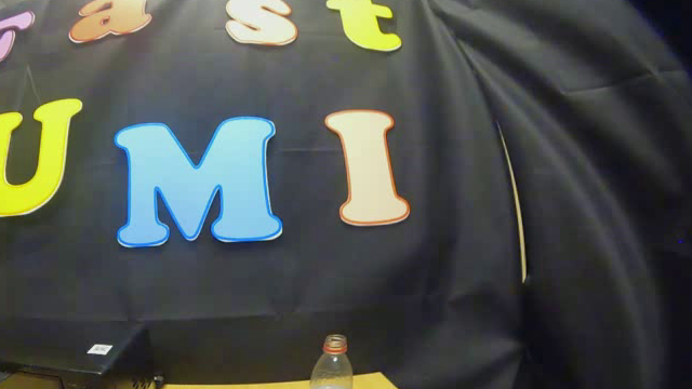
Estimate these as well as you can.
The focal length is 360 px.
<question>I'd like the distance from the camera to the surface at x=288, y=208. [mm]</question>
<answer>727 mm.</answer>
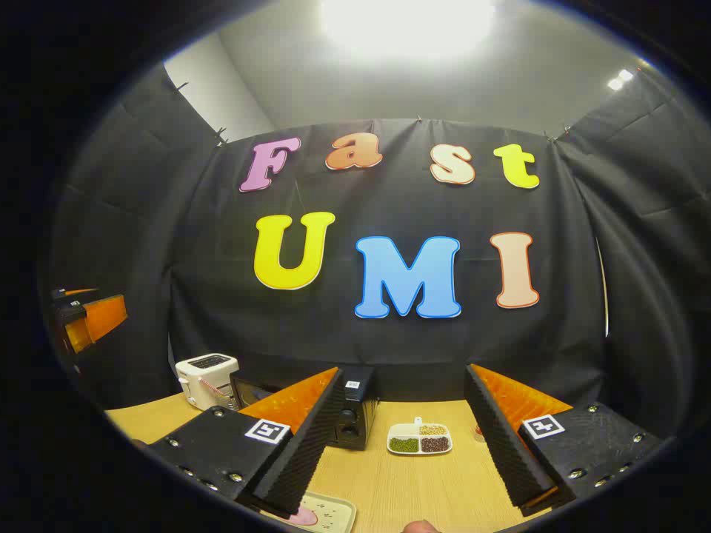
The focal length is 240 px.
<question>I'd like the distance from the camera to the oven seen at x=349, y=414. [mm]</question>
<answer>386 mm.</answer>
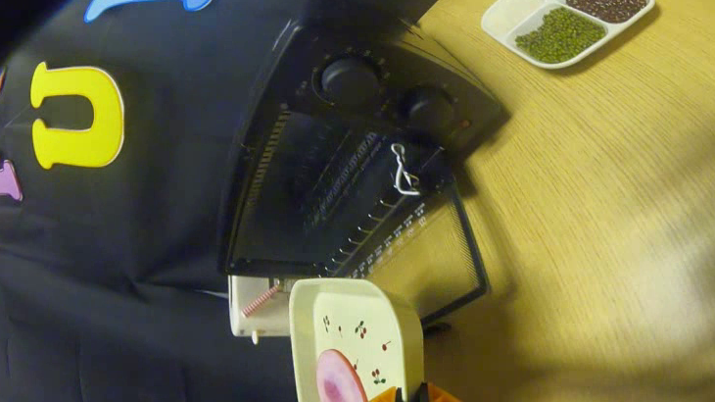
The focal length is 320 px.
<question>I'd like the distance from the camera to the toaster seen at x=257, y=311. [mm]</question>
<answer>468 mm.</answer>
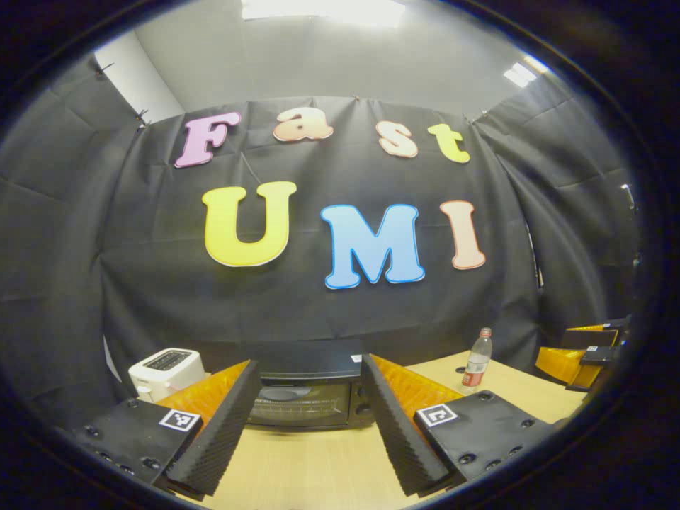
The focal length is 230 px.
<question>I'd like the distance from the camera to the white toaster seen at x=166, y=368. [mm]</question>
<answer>351 mm.</answer>
